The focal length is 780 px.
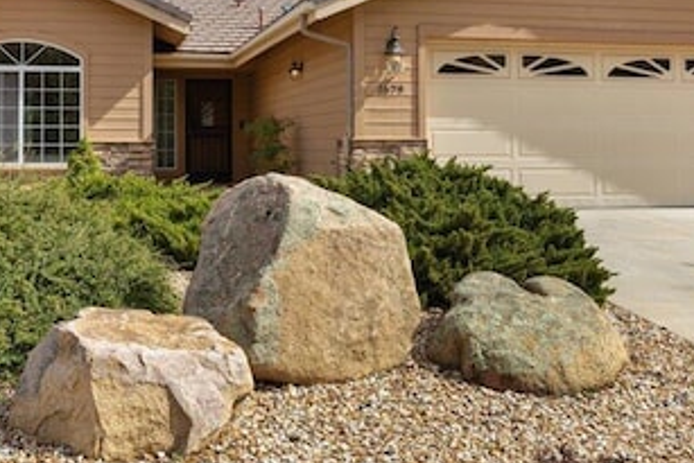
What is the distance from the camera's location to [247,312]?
440 cm

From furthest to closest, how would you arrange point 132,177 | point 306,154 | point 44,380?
point 306,154, point 132,177, point 44,380

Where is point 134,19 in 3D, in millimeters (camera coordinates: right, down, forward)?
(-3265, -3269, 11541)

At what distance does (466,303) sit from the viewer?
5.04m

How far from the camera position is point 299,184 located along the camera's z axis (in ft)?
16.2

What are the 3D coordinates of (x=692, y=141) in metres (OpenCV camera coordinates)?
(4.81, -1.31, 11.59)

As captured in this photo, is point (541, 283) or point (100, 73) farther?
point (100, 73)

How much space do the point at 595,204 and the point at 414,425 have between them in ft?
25.8

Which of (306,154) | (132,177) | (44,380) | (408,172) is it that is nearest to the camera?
(44,380)

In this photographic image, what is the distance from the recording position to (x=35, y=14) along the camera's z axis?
11.0 metres

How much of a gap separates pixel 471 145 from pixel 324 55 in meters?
2.45

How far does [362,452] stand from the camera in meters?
3.77

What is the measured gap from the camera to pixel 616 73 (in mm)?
11262

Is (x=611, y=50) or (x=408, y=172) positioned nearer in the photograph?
(x=408, y=172)

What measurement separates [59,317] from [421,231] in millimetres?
2778

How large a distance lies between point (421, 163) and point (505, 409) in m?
3.01

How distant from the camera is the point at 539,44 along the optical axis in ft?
35.7

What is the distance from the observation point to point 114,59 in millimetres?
11484

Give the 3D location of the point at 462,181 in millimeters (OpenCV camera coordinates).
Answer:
(968, -440, 6857)

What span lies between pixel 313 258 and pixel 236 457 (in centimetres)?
134

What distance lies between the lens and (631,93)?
11.3 metres

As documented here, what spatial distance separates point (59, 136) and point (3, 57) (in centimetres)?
144

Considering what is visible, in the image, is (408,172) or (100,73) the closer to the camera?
(408,172)
